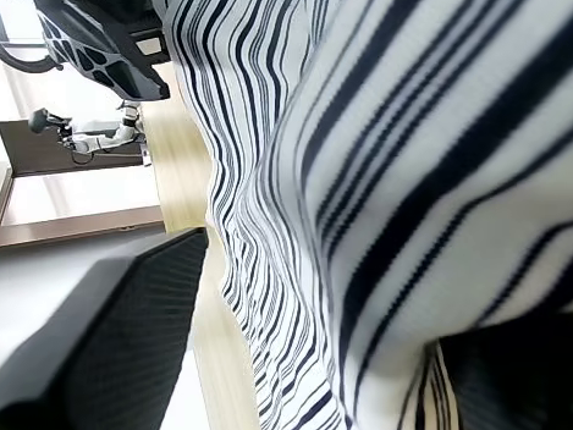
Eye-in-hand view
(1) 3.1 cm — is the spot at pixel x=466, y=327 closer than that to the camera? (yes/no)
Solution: no
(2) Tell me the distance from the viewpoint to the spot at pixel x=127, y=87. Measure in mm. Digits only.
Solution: 247
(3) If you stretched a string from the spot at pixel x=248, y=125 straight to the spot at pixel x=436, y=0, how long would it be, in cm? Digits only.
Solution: 14.0
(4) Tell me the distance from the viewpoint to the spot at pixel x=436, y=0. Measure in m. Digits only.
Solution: 0.067
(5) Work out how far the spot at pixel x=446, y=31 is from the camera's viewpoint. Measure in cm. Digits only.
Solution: 6.7
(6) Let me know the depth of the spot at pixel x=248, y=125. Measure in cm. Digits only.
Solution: 19.8
